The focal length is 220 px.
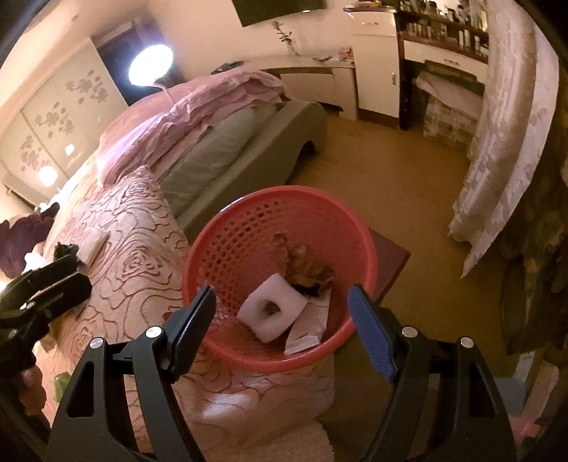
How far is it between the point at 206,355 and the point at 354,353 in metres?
0.54

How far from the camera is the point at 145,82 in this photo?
624mm

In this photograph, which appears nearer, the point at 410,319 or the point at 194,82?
the point at 410,319

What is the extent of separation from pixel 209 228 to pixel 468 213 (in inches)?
28.62

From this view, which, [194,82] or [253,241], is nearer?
[253,241]

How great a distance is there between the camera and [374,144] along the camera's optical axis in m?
1.10

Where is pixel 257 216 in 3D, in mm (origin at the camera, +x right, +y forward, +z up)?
(-32, 285, 22)

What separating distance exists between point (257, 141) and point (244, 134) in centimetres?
6.3

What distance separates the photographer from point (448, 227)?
69.9 cm

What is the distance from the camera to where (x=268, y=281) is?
287 millimetres

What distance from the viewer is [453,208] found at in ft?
2.26

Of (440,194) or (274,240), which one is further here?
(440,194)

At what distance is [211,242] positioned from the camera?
0.26 m

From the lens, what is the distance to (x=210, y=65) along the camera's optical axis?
2.17 m

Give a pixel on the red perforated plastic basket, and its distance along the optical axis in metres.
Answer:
[227, 248], 0.281 metres

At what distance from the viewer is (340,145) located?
1147 millimetres

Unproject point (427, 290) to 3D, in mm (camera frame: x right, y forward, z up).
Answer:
(491, 602, -190)

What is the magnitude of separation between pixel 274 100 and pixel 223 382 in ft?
3.55
